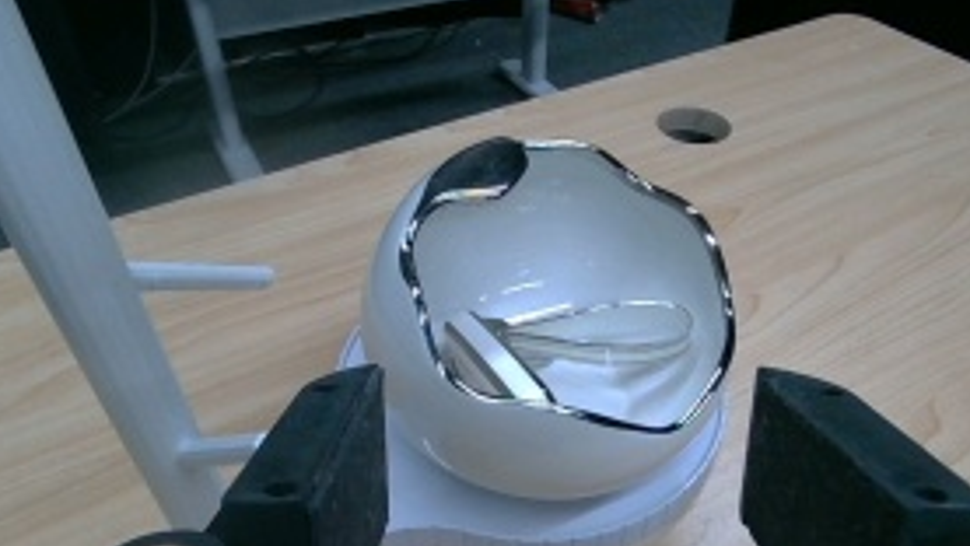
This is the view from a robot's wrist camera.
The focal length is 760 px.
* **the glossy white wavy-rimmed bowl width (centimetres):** 12.1
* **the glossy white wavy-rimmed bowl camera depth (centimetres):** 30.5
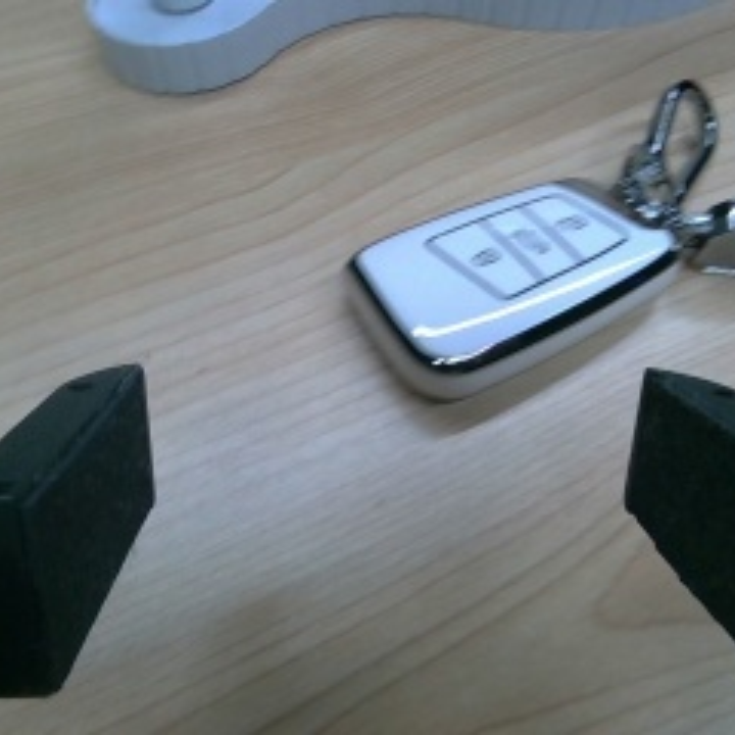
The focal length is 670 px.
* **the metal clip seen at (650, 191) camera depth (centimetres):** 15.9
